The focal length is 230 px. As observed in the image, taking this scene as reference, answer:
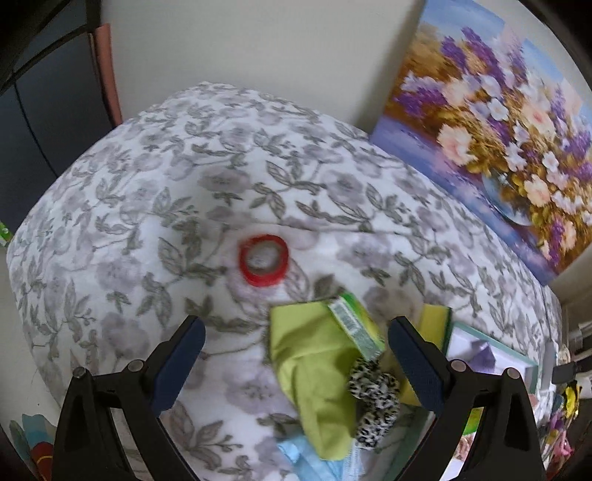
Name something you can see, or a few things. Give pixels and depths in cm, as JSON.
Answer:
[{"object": "lime cloth", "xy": [311, 355], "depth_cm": 19.6}]

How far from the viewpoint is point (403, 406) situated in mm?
190

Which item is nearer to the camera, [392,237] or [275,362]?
[275,362]

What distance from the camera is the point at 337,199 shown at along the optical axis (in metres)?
0.309

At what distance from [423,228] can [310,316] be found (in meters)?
0.229

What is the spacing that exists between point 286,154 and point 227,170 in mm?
100

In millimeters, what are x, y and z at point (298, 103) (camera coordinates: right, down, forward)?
(8, -362, 458)

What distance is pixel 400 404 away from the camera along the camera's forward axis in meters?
0.192

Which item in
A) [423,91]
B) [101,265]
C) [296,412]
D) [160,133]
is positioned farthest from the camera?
[160,133]

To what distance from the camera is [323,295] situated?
241 millimetres

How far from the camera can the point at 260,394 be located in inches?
7.30

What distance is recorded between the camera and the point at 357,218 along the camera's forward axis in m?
0.299

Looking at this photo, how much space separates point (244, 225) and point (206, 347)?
0.141 meters

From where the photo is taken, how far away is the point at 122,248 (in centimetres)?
22.9

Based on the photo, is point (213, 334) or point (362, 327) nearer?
point (362, 327)

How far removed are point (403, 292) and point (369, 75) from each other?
0.424 meters

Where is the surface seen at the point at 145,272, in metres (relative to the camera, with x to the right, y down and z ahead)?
(-0.173, 0.021, 0.221)

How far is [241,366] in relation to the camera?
0.640 ft
